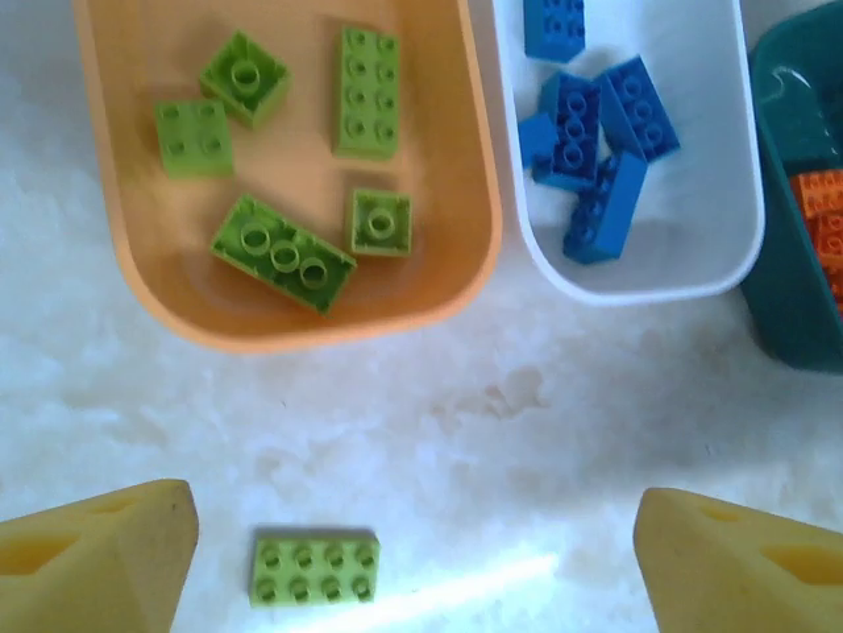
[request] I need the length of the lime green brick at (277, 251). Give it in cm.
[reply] 6 cm
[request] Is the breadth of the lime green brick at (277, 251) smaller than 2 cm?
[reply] No
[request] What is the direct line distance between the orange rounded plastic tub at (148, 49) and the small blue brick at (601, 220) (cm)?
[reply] 26 cm
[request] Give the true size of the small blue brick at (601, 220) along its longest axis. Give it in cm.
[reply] 7 cm
